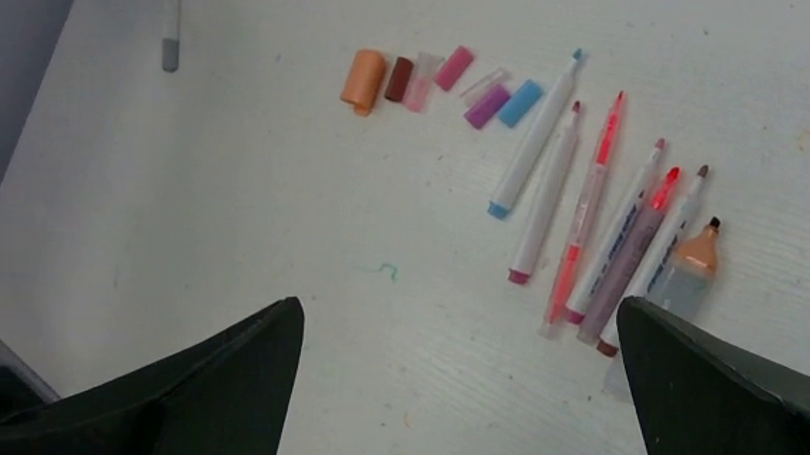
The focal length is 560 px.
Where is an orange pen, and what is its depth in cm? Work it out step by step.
Position in the image: (588, 204)
Endpoints: (548, 337), (622, 91)
Size in the image = sqrt((622 - 548)^2 + (337 - 91)^2) = 257 px
True size: about 14.6 cm
Distance from the camera = focal length * true size / size in the image = 560 * 14.6 / 257 = 31.8 cm
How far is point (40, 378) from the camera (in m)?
0.522
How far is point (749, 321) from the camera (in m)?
0.273
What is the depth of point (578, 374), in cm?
30.5
